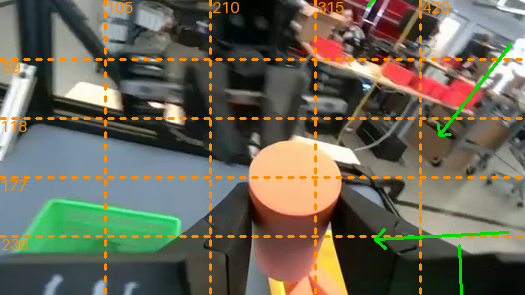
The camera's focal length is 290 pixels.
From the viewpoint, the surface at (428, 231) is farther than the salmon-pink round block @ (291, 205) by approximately 2.13 m.
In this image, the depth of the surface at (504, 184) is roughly 3.58 m.
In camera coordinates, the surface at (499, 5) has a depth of 3.91 m.
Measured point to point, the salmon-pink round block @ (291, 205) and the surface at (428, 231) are 2.56 m apart.
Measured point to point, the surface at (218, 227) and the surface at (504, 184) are 4.65 m apart.
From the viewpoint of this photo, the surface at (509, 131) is 3.15 m away.
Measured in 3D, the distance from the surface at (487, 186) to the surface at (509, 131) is 0.69 m.
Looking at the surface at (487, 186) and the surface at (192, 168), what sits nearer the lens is the surface at (192, 168).
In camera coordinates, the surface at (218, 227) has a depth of 0.07 m.
